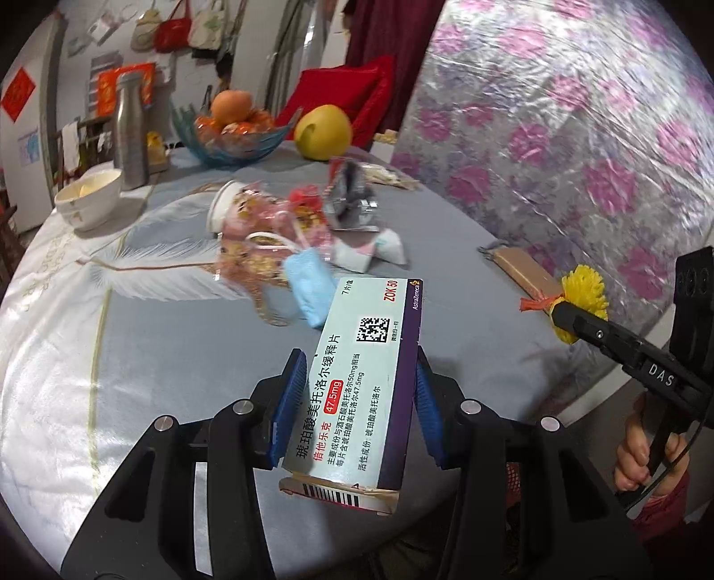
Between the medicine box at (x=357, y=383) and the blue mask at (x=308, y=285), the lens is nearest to the medicine box.
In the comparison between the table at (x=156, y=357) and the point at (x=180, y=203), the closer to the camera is the table at (x=156, y=357).
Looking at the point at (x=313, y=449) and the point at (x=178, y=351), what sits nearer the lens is the point at (x=313, y=449).
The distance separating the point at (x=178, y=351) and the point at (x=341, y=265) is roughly 18.1cm.
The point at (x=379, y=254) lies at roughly 30.6cm from the camera.
